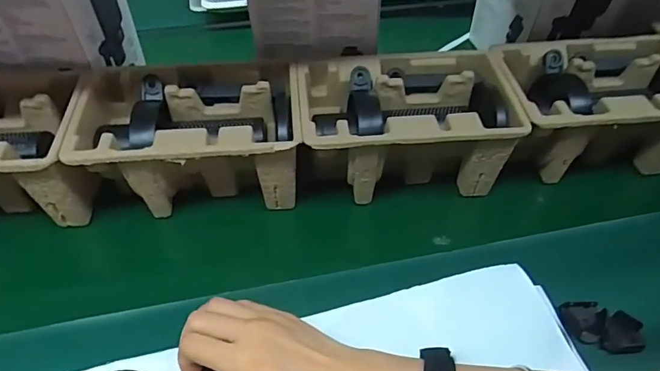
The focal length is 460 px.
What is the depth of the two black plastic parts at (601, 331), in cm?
42.5
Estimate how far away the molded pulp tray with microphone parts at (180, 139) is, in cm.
51.1
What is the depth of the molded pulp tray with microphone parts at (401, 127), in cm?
52.8
